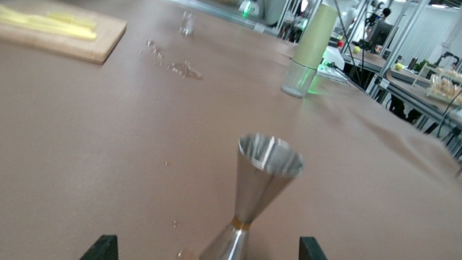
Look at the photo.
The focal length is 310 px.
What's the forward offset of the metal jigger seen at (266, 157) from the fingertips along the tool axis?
6 cm
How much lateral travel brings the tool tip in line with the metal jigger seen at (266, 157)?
4 cm right
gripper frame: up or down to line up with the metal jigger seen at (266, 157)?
up
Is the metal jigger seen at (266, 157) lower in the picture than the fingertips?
no
